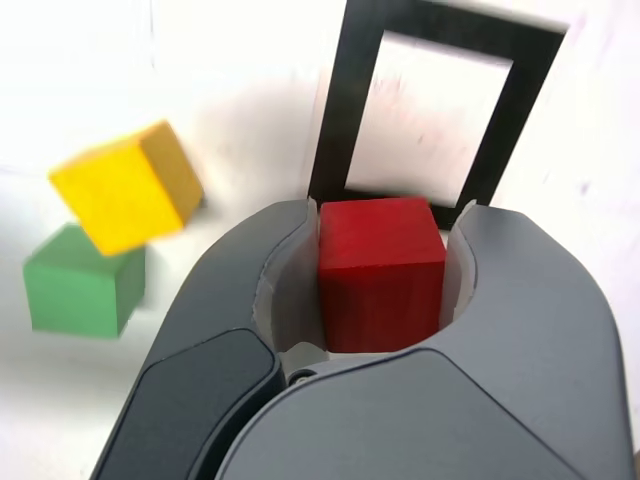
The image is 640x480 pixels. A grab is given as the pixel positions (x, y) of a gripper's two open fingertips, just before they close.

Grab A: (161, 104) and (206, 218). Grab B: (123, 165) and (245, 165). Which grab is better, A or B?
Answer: A

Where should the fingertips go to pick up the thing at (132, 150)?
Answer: [[93, 93], [187, 245]]

